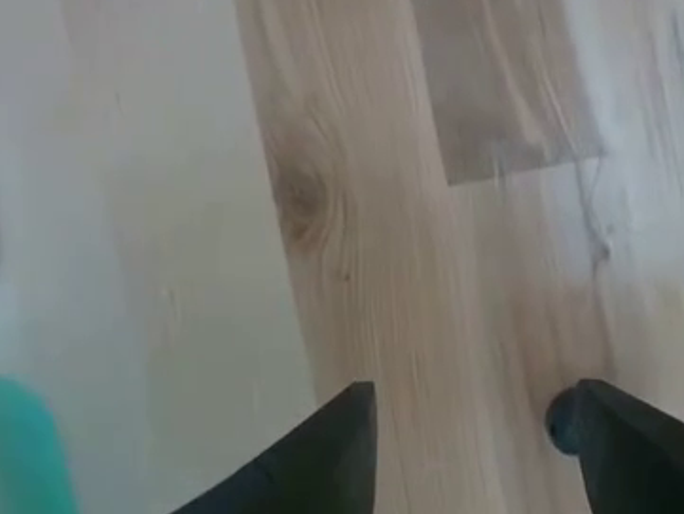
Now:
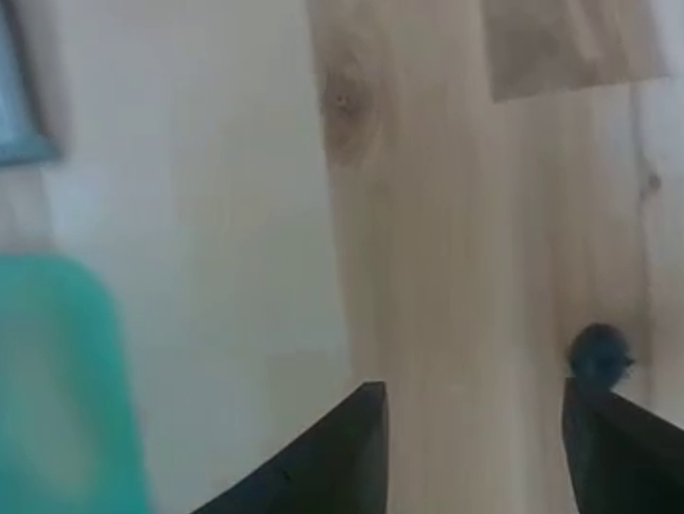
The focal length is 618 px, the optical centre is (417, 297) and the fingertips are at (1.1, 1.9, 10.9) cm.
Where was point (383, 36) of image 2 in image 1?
[333, 128]
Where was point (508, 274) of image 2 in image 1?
[478, 350]
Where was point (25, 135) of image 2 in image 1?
out of view
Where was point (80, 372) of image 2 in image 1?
[19, 501]
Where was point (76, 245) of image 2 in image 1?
[5, 362]
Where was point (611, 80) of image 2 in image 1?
[556, 161]
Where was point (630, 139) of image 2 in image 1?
[579, 213]
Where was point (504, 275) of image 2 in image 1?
[474, 352]
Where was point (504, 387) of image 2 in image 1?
[485, 462]
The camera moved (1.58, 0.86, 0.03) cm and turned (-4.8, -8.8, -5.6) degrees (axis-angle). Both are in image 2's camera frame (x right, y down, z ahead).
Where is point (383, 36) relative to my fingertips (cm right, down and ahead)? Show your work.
In image 1: (333, 128)
Lens distortion: small
With the camera's turn undone = (333, 128) rotated by (4.8, 8.8, 5.6) degrees = (447, 69)
Shift in x = 447 - 383 = 64 px
Pixels from centre = 447 - 417 = 30 px
Depth = (focal length × move right - pixels from centre × move ahead) / shift = (618 × 1.58 - 30 × 0.03) / 64 = (976.44 - 0.9) / 64 = 975.54 / 64 = 15.2 cm
Right of the camera = (x - centre x) × depth / focal length = (383 - 417) × 15.2 / 618 = -0.8 cm
Down from the camera = (y - centre y) × depth / focal length = (36 - 297) × 15.2 / 618 = -6.4 cm
Offset = (right, down, depth) - fingertips = (-0.8, -6.4, 15.2) - (1.1, 1.9, 10.9) = (-1.9, -8.3, 4.3) cm
Would closing now pinch that exact spot? no
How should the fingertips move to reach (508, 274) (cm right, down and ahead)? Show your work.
In image 1: (478, 350)
Lens distortion: small
With the camera's turn undone = (478, 350) rotated by (4.8, 8.8, 5.6) degrees = (572, 309)
Shift in x = 572 - 508 = 64 px
Pixels from centre = 572 - 417 = 155 px
Depth = (focal length × move right - pixels from centre × move ahead) / shift = (618 × 1.58 - 155 × 0.03) / 64 = (976.44 - 4.65) / 64 = 971.79 / 64 = 15.2 cm
Right of the camera = (x - centre x) × depth / focal length = (508 - 417) × 15.2 / 618 = 2.2 cm
Down from the camera = (y - centre y) × depth / focal length = (274 - 297) × 15.2 / 618 = -0.6 cm
Offset = (right, down, depth) - fingertips = (2.2, -0.6, 15.2) - (1.1, 1.9, 10.9) = (1.1, -2.5, 4.3) cm
Would closing now pinch that exact spot? no
